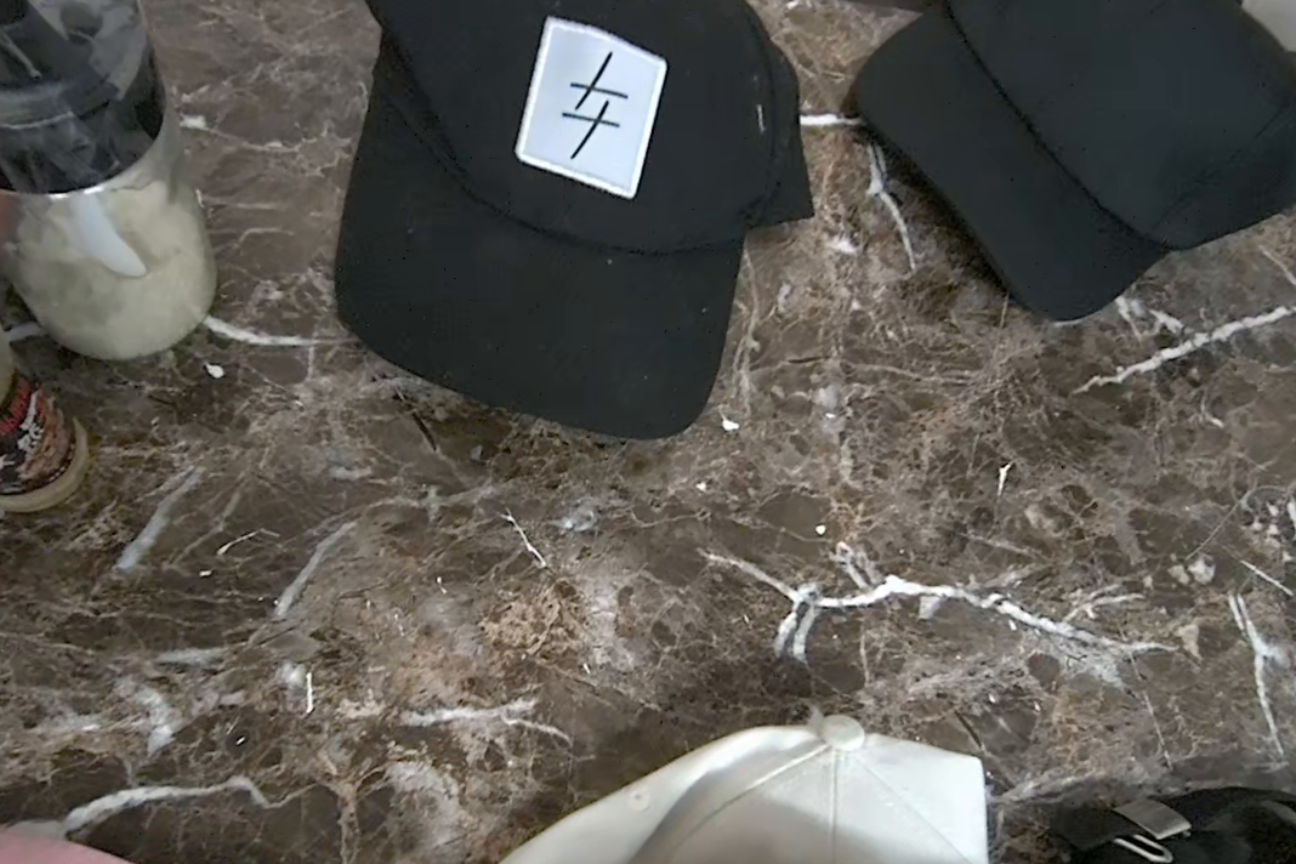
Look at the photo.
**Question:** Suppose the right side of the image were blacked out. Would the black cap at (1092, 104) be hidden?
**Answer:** yes

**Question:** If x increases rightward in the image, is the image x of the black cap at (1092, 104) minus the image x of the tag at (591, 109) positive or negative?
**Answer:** positive

